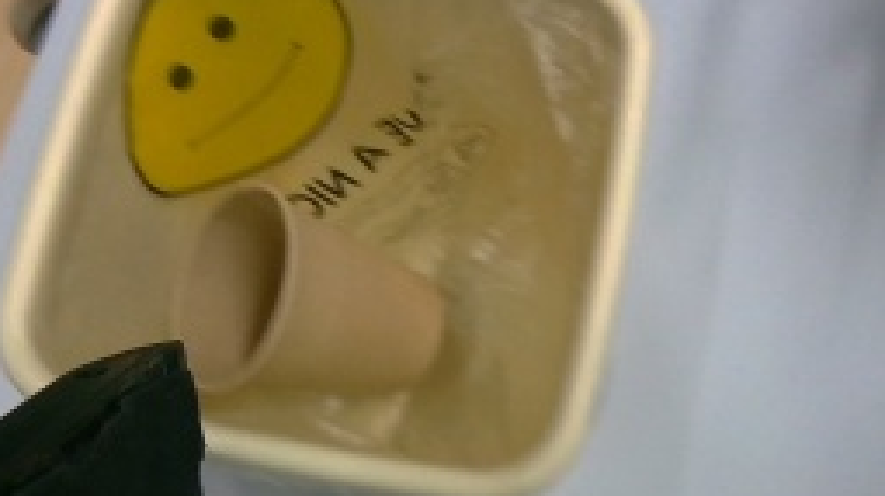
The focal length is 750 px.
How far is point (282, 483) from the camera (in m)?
0.331
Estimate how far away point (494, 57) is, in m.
0.250
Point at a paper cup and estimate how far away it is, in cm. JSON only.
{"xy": [303, 313], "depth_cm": 24.0}
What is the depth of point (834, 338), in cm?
34.6
